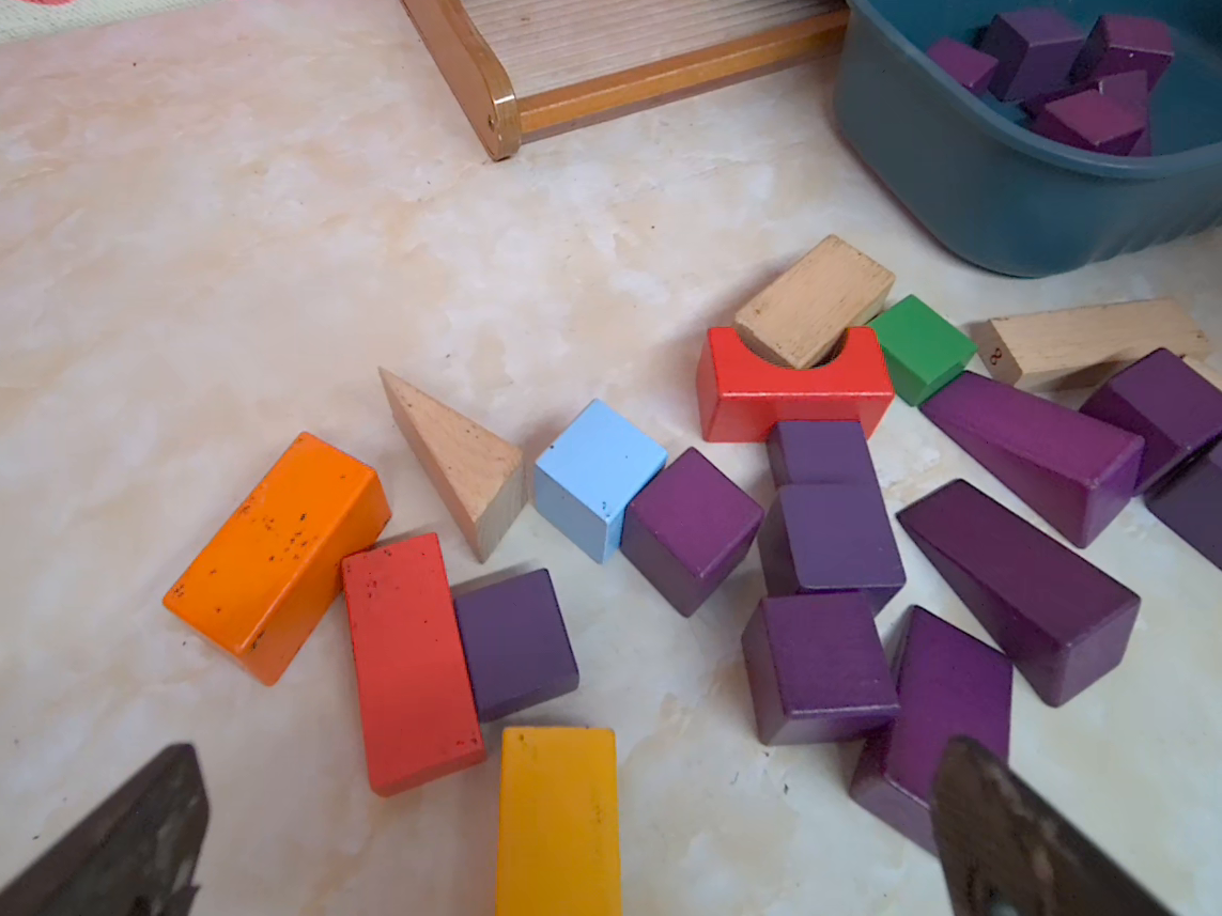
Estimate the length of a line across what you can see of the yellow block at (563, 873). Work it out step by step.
Real size ≈ 2.8 cm
Opposite edges: (497, 873), (619, 873)
Size in the image = 619 - 497 = 122 px
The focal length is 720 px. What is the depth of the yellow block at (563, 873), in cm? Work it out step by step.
Depth = focal length * real size / size in the image = 720 * 2.8 / 122 = 16.5 cm
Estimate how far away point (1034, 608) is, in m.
0.202
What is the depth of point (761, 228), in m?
0.318
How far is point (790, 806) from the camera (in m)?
0.190
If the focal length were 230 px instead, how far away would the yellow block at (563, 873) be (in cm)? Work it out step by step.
Depth = focal length * real size / size in the image = 230 * 2.8 / 122 = 5.3 cm
